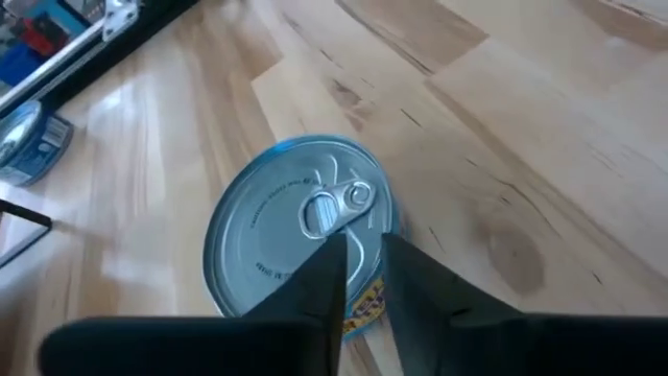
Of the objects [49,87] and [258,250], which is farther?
[49,87]

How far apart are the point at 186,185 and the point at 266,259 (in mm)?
117

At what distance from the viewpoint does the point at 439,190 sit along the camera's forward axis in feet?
0.496

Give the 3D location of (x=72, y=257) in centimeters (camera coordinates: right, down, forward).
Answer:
(-19.4, 4.8, 24.6)

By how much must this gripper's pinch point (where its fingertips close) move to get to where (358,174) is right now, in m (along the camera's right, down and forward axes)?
(-0.001, -0.026, 0.034)

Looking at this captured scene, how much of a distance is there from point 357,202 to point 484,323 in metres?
0.092

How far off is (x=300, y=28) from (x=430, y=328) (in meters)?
0.255

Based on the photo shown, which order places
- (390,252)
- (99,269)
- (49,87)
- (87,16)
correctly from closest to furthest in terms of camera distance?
(390,252) → (99,269) → (49,87) → (87,16)

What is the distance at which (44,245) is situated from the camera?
0.269 m

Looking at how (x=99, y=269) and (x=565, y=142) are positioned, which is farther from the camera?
(x=99, y=269)

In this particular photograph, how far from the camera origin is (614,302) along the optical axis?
108 mm

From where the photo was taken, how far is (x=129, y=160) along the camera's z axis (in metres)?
0.277

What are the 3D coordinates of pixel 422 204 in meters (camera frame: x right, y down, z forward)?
(0.039, 0.006, 0.152)

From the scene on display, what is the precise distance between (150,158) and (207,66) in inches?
3.78

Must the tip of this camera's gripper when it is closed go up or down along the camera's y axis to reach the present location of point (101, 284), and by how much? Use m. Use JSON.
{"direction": "down", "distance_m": 0.041}

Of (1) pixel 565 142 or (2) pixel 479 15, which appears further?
(2) pixel 479 15

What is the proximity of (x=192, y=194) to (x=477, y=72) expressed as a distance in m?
0.186

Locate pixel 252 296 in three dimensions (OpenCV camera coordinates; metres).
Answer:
(-0.035, 0.043, 0.140)

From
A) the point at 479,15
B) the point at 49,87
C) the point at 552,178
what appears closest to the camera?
the point at 552,178

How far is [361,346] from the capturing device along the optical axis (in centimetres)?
13.4

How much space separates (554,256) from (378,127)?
10.2cm

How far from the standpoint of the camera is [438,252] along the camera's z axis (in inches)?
5.47

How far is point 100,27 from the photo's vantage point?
417mm

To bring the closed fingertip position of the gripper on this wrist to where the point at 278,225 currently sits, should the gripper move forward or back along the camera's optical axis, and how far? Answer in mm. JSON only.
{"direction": "forward", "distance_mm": 39}

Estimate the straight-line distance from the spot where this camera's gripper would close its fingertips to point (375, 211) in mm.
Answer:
27

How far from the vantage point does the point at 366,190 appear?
0.451 ft

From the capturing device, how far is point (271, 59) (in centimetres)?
26.0
